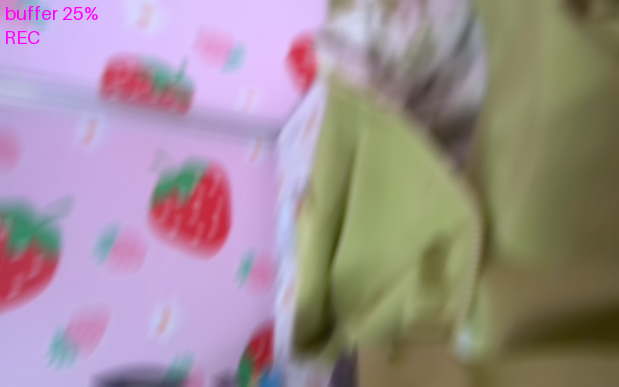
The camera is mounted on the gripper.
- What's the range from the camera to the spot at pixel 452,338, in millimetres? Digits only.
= 206
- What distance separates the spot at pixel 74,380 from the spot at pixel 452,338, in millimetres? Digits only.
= 738
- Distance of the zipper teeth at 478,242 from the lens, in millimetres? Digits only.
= 194
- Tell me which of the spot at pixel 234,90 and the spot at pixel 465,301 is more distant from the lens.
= spot at pixel 234,90
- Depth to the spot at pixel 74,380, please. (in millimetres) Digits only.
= 708
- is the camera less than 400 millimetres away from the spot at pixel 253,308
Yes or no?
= No.
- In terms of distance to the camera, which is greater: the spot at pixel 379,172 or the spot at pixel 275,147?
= spot at pixel 275,147
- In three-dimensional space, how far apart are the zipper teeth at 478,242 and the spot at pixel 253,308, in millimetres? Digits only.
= 707
